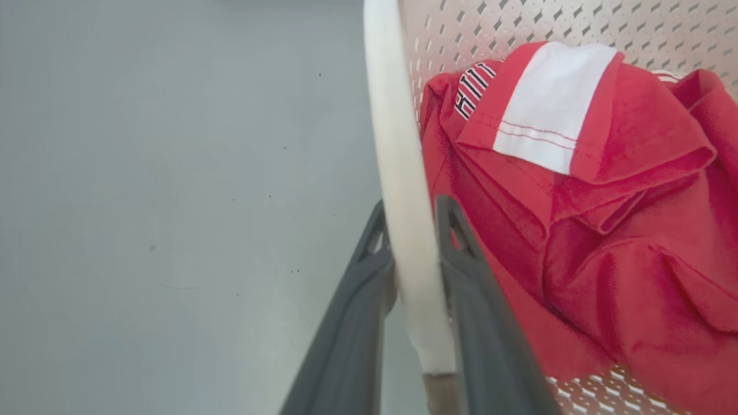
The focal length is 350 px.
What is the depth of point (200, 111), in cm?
26.0
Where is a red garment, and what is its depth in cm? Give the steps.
Position in the image: (611, 171)
Endpoints: (575, 377), (658, 81)
Size in pixels = sqrt((658 - 575)^2 + (377 - 81)^2) = 307 px
True size: about 14.5 cm
Depth = focal length * true size / size in pixels = 350 * 14.5 / 307 = 16.5 cm
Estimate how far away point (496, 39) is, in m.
0.209
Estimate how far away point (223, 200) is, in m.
0.242
